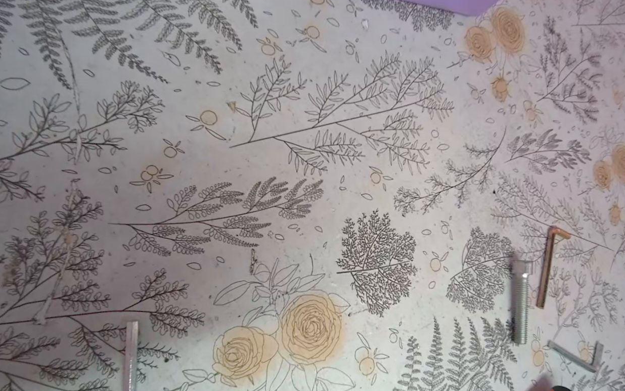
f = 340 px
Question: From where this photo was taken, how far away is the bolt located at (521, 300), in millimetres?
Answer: 241 mm, roughly.

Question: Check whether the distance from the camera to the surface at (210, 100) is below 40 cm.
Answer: yes

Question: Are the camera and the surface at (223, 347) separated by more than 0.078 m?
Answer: yes

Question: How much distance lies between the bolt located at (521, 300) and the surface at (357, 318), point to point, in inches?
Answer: Somewhere around 5.4 in.

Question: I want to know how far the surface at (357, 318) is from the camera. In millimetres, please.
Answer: About 208 mm from the camera.

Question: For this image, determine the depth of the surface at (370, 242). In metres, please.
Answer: Its depth is about 0.220 m.

